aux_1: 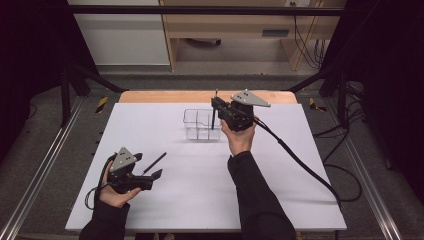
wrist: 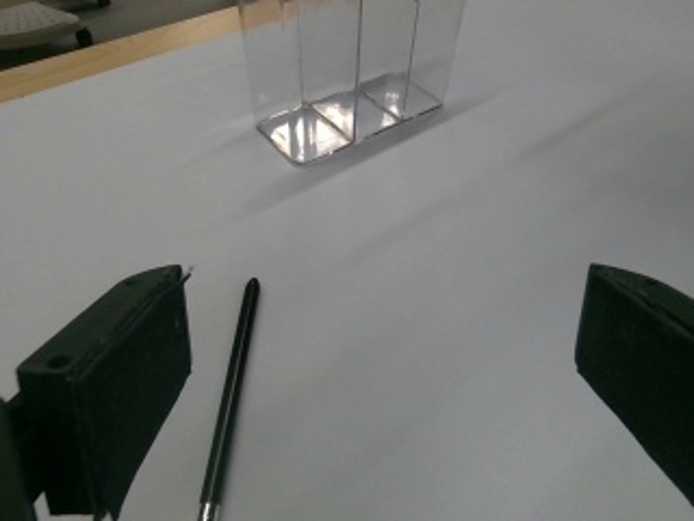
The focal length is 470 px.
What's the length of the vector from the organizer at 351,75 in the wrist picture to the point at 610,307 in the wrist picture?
About 9 inches.
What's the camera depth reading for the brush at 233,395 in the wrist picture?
About 8 inches.
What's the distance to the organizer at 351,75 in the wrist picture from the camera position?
About 10 inches.
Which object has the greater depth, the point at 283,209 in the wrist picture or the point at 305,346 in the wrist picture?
The point at 283,209 in the wrist picture.
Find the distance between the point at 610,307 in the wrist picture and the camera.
About 3 inches.
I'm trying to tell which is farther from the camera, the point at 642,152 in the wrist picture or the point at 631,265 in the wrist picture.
The point at 642,152 in the wrist picture.
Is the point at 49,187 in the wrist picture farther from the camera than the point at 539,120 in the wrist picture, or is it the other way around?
The point at 539,120 in the wrist picture.
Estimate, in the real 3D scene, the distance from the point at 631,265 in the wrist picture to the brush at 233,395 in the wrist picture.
About 8 inches.
